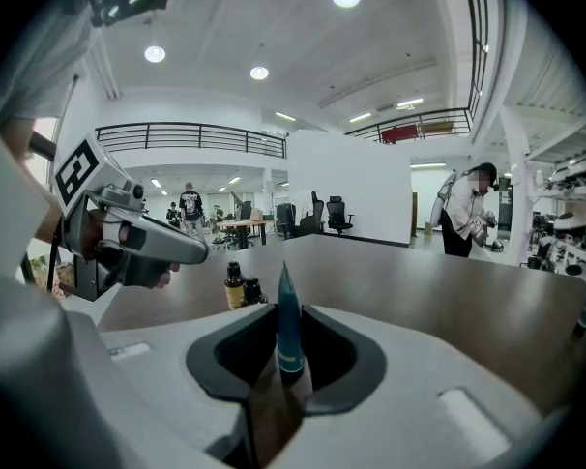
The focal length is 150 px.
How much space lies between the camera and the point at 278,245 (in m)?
0.592

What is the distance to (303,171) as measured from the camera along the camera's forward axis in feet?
14.285

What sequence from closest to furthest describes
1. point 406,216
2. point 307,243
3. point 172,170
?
1. point 307,243
2. point 406,216
3. point 172,170

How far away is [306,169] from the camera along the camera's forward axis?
13.975 feet

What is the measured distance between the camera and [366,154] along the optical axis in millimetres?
2943

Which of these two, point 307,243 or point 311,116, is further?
point 311,116

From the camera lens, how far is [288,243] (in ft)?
2.026

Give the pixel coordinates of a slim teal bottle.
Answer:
(290, 285)

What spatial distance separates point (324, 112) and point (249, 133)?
4.506 metres

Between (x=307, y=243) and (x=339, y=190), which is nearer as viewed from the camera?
(x=307, y=243)

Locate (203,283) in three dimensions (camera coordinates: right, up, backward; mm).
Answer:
(-202, -112, -290)

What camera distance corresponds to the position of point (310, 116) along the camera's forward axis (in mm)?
5605

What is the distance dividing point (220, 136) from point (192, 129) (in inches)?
33.29

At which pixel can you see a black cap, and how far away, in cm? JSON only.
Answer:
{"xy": [233, 270], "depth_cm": 18.4}

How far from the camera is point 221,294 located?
0.831ft

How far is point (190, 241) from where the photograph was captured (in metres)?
0.132

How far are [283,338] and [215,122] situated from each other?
17.796 ft

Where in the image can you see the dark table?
(434, 294)

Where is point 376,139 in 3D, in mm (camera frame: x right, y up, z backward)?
(2881, 3266, -4120)

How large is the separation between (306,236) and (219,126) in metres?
4.706
